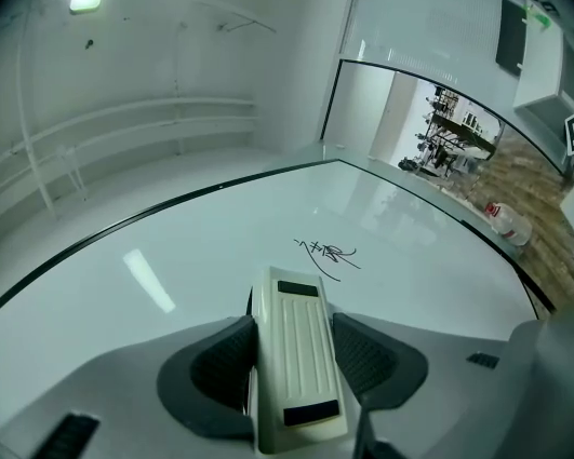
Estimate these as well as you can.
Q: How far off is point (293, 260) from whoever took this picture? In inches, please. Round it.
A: I'd estimate 7 in.
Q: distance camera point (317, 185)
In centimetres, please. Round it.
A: About 38 cm.
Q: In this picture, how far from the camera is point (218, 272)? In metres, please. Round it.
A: It's about 0.15 m away.
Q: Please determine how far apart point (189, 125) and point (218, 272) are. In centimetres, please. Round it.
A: Straight line: 194 cm.
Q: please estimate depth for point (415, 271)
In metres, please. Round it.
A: Roughly 0.19 m.
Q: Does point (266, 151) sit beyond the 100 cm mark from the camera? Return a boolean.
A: True
